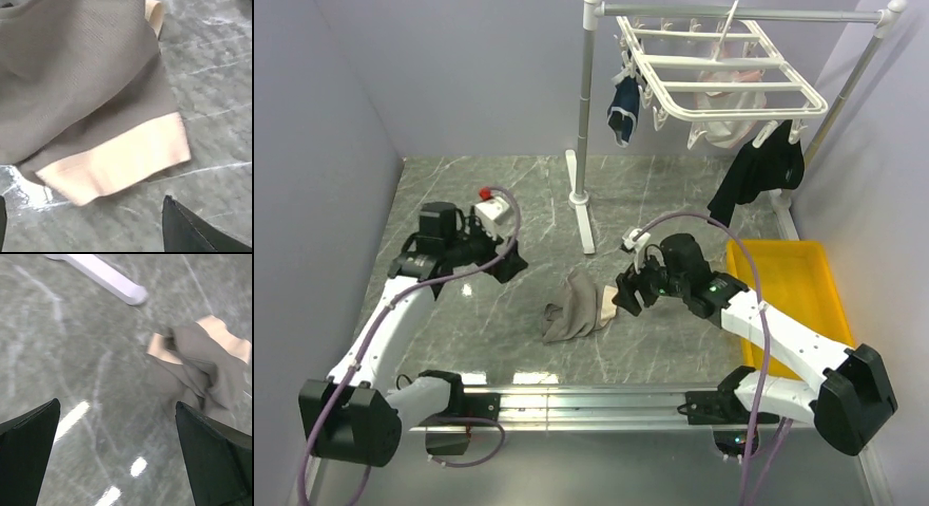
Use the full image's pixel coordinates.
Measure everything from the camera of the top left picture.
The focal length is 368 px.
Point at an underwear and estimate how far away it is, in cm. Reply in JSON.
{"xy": [60, 70], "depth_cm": 23.3}
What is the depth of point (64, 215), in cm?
27.9
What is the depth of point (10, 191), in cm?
28.7
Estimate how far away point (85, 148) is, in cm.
25.7
